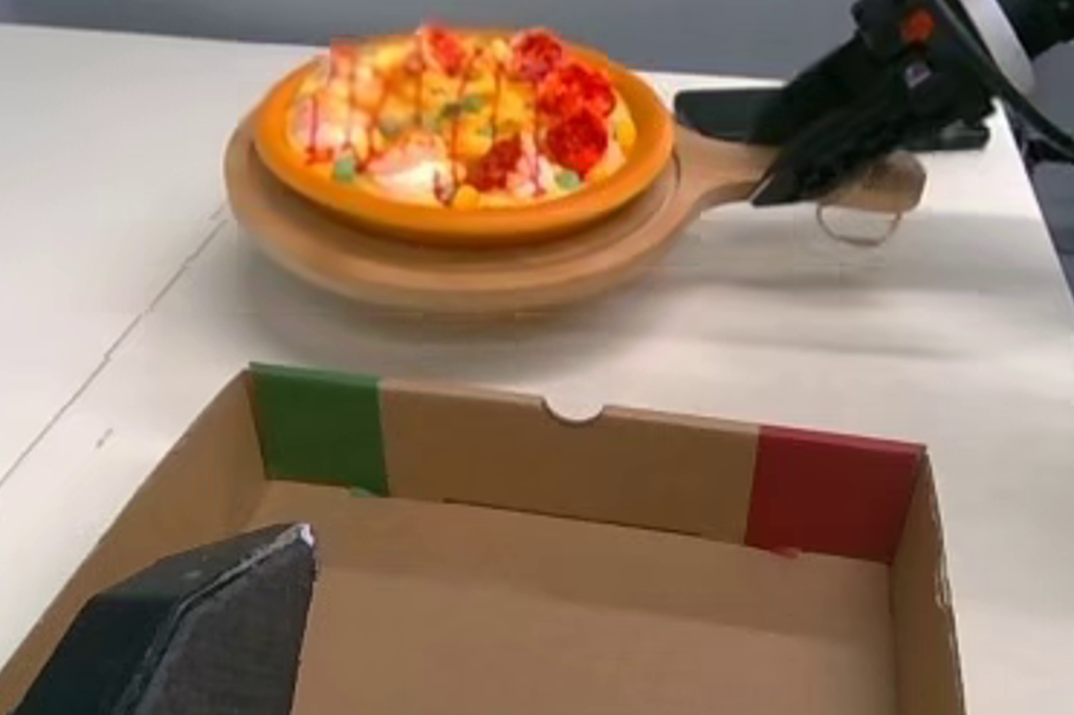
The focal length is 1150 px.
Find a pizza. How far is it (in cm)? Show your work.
Position in the image: (438, 117)
Edges: (290, 115), (632, 115)
Apparent span = 632 - 290 = 342 px
True span ≈ 13.5 cm
Distance from the camera = focal length · true span / apparent span = 1150 · 13.5 / 342 = 45.4 cm
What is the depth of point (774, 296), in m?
0.48
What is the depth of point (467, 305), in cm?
40.6
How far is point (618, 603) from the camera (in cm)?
34.2
